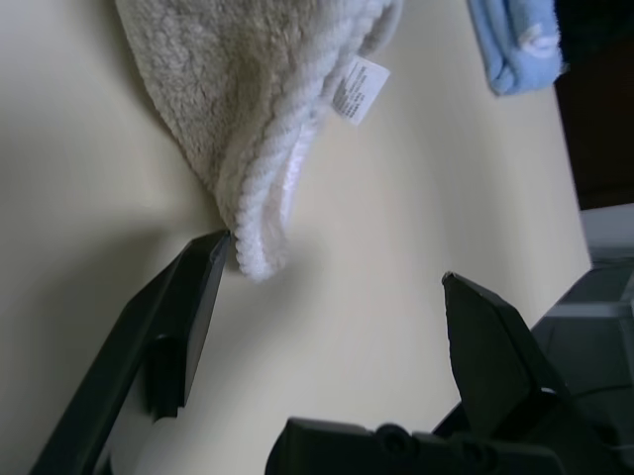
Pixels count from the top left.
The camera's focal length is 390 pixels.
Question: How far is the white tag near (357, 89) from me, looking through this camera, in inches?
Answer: roughly 9.0in

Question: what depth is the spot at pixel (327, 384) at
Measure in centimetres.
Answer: roughly 19.4cm

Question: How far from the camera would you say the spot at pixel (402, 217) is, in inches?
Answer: roughly 9.8in

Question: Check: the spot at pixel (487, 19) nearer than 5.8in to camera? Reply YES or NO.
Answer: NO

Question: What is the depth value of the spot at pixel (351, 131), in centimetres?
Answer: roughly 22.7cm

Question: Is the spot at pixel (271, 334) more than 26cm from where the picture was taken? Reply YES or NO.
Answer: NO

